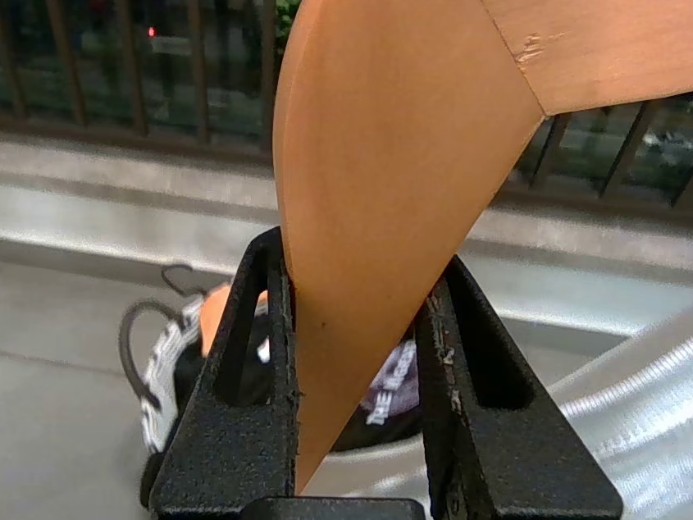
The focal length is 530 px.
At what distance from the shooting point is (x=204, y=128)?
3.304 feet

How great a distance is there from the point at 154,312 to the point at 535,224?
778 mm

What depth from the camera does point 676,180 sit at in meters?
0.995

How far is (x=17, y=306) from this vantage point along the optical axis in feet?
3.571

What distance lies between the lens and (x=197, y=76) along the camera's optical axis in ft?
3.107

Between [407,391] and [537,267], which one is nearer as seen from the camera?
[407,391]

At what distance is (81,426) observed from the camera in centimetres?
90.8

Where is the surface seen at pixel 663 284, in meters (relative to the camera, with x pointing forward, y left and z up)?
(1.009, -0.573, -0.044)

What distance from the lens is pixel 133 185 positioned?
0.993m

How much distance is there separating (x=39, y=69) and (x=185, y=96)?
29.1 cm

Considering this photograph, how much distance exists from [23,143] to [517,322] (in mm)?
1072

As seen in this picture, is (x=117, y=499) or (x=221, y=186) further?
(x=221, y=186)

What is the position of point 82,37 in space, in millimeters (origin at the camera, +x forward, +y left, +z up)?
(940, 479, 405)

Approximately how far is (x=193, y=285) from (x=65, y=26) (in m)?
0.548

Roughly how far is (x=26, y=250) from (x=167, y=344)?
69.5 cm

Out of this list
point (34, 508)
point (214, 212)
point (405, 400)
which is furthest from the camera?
point (214, 212)

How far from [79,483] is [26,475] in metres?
0.090

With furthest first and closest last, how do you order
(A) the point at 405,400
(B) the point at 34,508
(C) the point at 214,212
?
(C) the point at 214,212 > (B) the point at 34,508 > (A) the point at 405,400

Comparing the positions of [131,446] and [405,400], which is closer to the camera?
[405,400]

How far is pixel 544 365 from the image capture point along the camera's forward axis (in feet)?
3.630

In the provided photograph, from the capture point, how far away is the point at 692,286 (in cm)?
98.2

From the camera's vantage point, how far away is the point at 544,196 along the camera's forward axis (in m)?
0.997

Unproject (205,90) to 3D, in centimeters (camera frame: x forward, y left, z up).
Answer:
(96.6, 25.8, 31.0)
